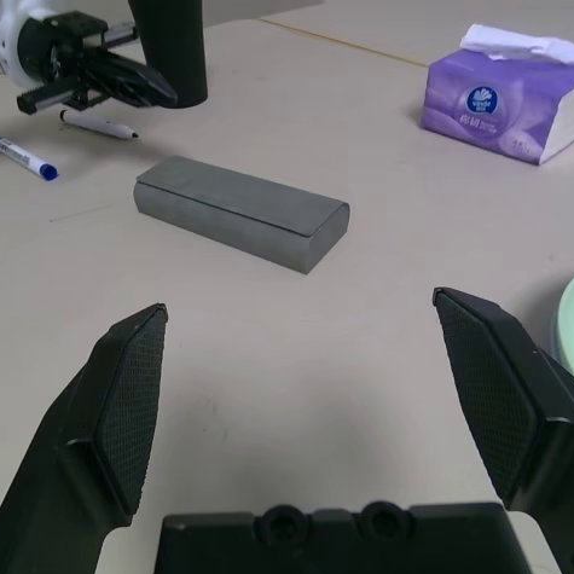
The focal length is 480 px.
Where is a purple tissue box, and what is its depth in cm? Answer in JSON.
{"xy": [521, 109], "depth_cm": 38.1}
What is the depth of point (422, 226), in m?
0.342
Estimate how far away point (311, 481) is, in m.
0.203
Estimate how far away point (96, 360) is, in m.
0.098
